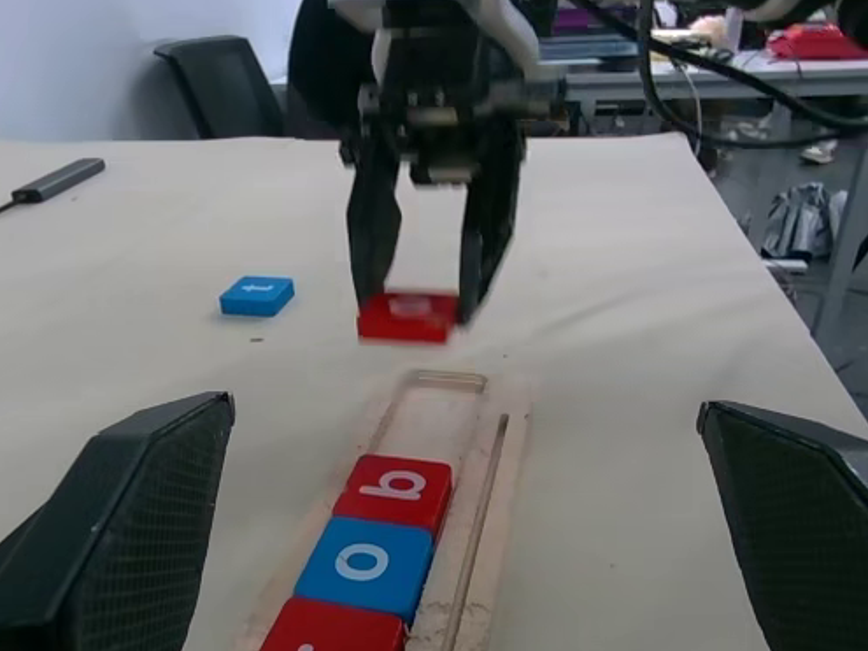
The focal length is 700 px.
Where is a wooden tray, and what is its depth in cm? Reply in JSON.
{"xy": [463, 422], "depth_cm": 25.3}
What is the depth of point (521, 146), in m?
0.260
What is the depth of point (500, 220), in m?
0.261
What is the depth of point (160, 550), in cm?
7.4
